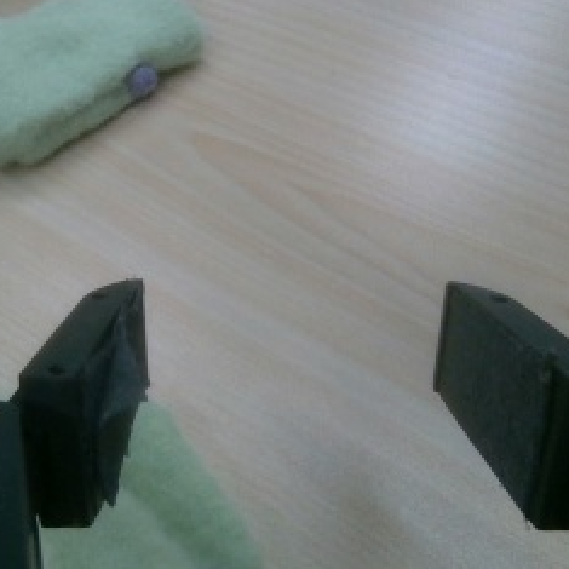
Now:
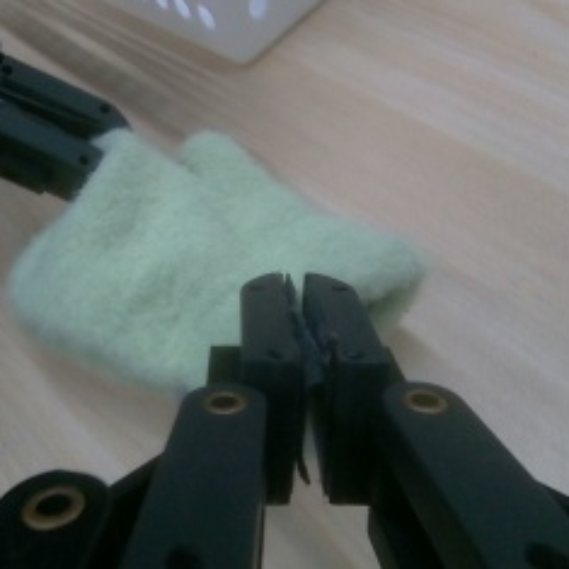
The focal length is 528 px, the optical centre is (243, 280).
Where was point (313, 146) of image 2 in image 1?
out of view
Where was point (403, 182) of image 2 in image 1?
out of view
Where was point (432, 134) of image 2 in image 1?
out of view
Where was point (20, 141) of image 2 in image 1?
moved
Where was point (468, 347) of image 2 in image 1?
out of view
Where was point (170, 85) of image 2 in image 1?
out of view
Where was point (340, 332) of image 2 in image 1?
on the gripper
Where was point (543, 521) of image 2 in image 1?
on the gripper
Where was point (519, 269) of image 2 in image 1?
out of view
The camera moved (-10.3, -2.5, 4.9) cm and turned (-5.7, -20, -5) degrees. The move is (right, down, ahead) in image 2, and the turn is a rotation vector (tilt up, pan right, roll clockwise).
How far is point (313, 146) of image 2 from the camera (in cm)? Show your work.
Same point in image 1: out of view, so can't triangulate
Depth by eye: about 18.7 cm
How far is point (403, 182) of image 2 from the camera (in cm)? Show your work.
Same point in image 1: out of view, so can't triangulate
Depth by eye: about 17.0 cm
